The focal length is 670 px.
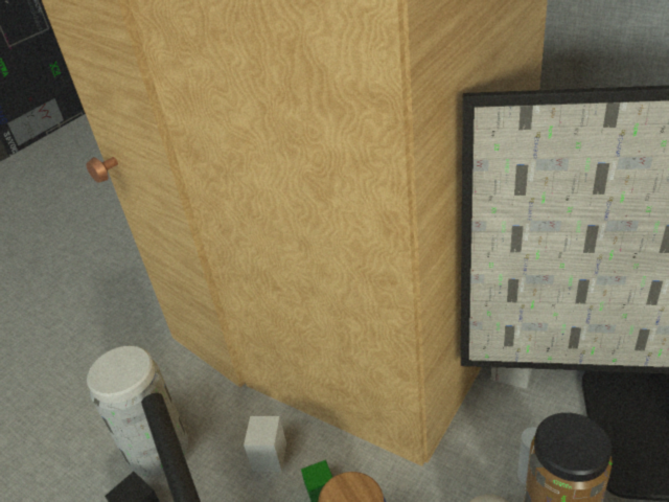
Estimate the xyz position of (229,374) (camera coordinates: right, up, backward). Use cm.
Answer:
(-13.3, -15.7, -84.5)

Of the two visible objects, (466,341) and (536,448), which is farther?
(466,341)

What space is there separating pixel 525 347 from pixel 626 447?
6.62 inches

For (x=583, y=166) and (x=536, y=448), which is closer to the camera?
(x=583, y=166)

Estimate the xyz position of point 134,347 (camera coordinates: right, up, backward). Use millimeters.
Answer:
(-215, -104, -716)

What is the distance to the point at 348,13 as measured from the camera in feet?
1.429

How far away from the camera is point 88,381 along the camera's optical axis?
0.686 metres

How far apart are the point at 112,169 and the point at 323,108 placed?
0.344 m

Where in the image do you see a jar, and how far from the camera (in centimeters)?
(123, 406), 67.9 centimeters

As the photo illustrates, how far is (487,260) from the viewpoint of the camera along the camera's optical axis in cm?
60.6

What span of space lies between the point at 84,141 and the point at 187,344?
717 mm

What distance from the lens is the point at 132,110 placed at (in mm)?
627

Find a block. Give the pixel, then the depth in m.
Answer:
(266, 443), 0.716 m

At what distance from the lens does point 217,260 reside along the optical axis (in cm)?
70.5

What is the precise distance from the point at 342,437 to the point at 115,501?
0.834ft

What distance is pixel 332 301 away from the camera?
63.7 centimetres

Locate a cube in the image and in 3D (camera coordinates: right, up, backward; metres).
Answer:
(316,478), at (-0.019, -0.240, -0.702)

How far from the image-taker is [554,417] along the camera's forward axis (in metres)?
0.586

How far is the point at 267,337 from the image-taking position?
29.36 inches

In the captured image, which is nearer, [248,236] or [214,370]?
[248,236]
